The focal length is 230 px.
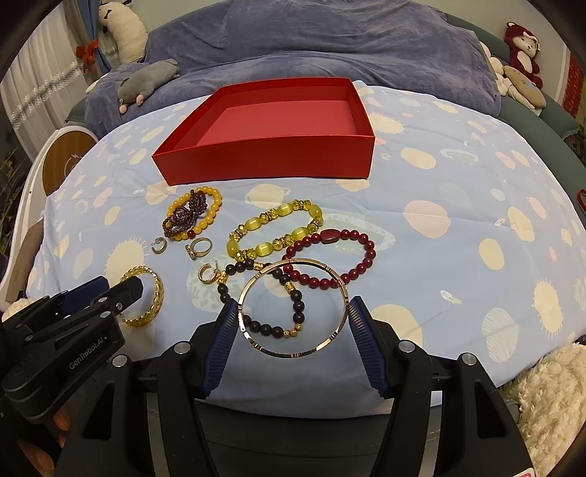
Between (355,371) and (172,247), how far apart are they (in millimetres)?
187

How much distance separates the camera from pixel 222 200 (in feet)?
0.724

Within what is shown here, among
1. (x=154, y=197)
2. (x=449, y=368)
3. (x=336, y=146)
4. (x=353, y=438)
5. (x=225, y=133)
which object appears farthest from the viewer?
(x=225, y=133)

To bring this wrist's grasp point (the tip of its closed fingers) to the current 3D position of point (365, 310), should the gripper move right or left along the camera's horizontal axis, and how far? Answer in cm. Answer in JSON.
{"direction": "right", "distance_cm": 3.3}

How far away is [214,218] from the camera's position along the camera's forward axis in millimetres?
208

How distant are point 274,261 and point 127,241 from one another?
17.6 centimetres

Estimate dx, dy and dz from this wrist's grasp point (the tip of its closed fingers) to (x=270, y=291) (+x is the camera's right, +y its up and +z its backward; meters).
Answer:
(-0.019, 0.004, -0.034)

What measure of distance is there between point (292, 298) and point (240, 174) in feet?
0.477

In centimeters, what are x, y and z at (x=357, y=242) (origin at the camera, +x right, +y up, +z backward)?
(5.1, 0.3, -17.9)

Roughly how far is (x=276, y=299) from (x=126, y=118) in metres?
1.300

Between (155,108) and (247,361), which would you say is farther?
(155,108)

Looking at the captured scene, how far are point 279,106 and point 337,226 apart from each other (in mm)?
288

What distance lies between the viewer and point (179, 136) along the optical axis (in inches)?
9.93

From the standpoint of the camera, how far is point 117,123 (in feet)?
2.653

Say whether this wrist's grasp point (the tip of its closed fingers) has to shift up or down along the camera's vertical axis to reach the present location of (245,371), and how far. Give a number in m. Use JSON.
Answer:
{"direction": "down", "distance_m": 0.045}

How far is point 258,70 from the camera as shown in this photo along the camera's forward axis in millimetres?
751

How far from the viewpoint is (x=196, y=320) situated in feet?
0.504

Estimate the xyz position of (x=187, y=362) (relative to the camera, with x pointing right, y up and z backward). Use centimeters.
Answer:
(-3.9, -4.2, -6.9)

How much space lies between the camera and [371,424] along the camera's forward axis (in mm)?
105

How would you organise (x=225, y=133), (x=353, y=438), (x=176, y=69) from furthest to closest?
(x=176, y=69), (x=225, y=133), (x=353, y=438)

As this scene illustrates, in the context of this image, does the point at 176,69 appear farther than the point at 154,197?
Yes

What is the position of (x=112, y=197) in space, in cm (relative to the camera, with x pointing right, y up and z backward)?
(-28.0, 7.5, -26.1)

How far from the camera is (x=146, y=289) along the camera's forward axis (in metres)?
0.171

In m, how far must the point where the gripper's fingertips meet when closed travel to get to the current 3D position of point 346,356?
0.047

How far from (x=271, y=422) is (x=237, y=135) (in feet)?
1.109

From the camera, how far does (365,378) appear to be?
0.121 metres
